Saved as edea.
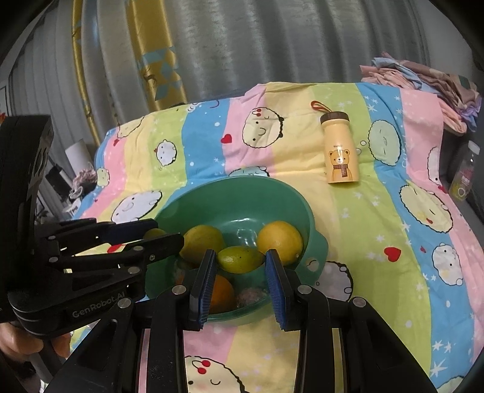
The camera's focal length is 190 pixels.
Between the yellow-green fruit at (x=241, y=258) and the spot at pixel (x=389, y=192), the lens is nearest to the yellow-green fruit at (x=241, y=258).
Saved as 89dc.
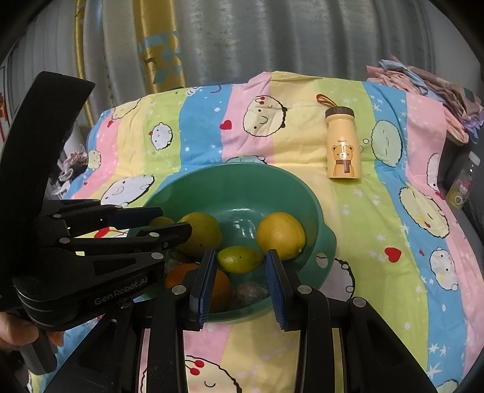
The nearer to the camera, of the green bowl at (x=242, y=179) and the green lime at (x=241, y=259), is the green lime.
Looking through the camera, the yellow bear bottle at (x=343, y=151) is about 0.28m away.
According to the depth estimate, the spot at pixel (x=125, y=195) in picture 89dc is 0.39m from the camera.
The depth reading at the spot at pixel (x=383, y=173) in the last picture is 0.33m.
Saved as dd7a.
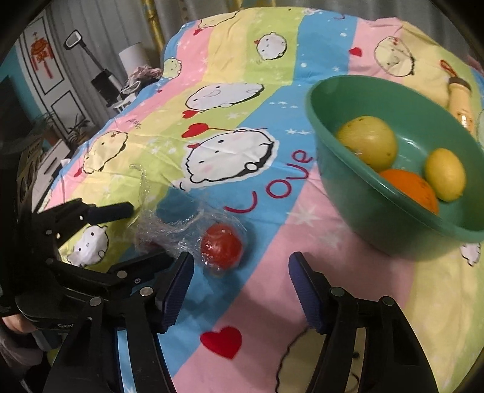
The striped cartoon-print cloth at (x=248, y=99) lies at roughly 0.29m from the camera.
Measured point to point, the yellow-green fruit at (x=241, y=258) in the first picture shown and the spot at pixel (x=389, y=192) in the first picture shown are 0.35m apart.
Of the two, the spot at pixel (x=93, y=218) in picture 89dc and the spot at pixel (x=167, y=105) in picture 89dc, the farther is the spot at pixel (x=167, y=105) in picture 89dc.
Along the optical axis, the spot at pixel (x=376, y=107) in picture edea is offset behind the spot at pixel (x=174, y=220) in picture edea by 0.04m.
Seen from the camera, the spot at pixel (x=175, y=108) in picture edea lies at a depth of 0.47m.
